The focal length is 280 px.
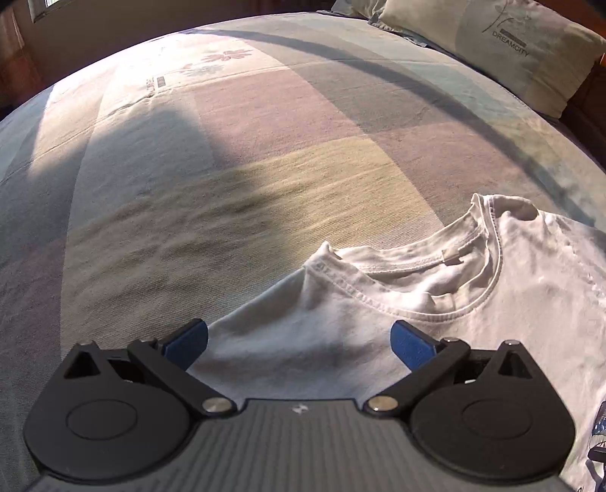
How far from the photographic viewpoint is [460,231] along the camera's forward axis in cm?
22.0

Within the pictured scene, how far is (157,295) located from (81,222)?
0.455 ft

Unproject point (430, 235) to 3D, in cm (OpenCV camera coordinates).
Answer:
(11.2, -1.7, 22.6)

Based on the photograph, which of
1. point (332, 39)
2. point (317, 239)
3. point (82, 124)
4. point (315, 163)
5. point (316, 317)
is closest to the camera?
point (316, 317)

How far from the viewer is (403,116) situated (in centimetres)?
33.1

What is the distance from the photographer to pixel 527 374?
0.205ft

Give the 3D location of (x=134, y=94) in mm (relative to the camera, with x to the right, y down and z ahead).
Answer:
(-299, -289, 382)

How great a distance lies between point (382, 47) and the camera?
0.548 meters

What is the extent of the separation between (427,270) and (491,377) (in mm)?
158

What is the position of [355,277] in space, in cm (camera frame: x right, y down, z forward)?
(4.0, 1.6, 20.2)

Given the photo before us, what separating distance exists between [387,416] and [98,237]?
26.9cm

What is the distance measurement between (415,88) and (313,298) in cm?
41.6

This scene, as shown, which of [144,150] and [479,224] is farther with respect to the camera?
[144,150]

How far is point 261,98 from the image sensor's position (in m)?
0.346

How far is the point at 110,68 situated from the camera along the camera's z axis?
546 millimetres

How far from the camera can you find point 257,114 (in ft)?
1.053

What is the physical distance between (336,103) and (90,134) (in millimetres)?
377

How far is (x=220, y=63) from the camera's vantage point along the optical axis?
1.456ft

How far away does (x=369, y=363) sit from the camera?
0.171 metres

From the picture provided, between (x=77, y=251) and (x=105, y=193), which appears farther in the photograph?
(x=105, y=193)

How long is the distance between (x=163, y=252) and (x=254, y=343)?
106 millimetres

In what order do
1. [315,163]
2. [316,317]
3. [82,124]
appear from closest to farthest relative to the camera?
[316,317]
[315,163]
[82,124]

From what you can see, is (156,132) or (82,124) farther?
(82,124)
